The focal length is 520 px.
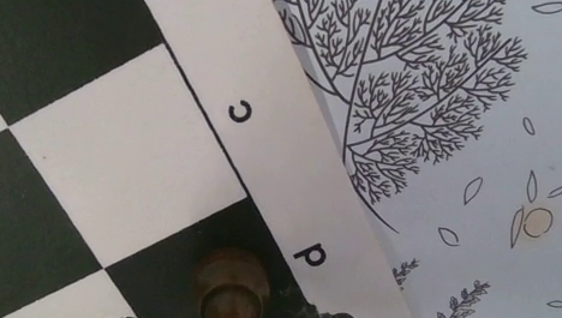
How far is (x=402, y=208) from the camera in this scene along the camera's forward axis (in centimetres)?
12.1

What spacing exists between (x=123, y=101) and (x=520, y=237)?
0.097 m

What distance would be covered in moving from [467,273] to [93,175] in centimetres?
9.1

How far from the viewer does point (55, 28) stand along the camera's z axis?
0.096 meters

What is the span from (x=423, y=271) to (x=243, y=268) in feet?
0.147

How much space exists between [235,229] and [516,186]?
0.065 metres

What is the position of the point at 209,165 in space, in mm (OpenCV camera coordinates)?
(-16, 1, 109)

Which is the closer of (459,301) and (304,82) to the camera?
(304,82)

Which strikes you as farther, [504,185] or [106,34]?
[504,185]

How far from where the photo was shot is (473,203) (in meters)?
0.124

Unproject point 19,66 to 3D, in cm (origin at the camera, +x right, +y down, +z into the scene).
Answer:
(-5.2, -1.8, 9.7)

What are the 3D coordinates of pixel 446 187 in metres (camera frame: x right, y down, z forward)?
(0.037, 0.007, 0.122)

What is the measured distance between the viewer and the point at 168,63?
4.01 inches

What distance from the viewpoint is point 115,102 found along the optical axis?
0.335ft

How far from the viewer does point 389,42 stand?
11.0cm

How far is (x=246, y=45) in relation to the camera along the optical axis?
103mm

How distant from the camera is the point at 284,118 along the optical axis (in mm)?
109

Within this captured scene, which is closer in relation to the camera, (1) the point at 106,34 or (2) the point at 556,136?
(1) the point at 106,34

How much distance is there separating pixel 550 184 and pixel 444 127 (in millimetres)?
30

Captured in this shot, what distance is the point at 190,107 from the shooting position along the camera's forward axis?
0.345 feet
